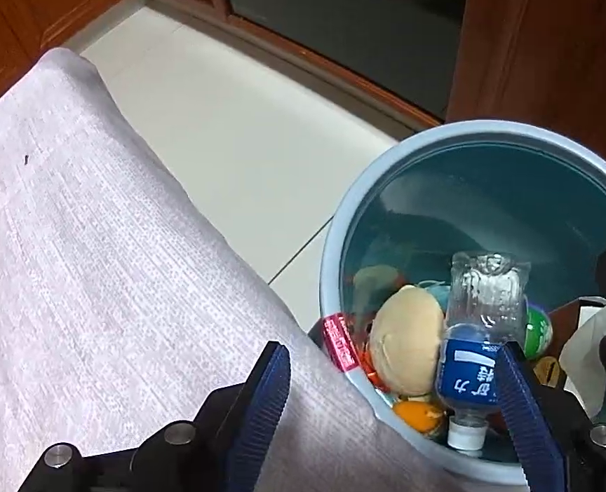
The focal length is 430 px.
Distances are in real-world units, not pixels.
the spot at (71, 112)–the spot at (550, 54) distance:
19.4 inches
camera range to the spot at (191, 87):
38.4 inches
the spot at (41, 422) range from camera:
6.7 inches
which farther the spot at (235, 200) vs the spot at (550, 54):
the spot at (235, 200)
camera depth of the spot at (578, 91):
16.4 inches
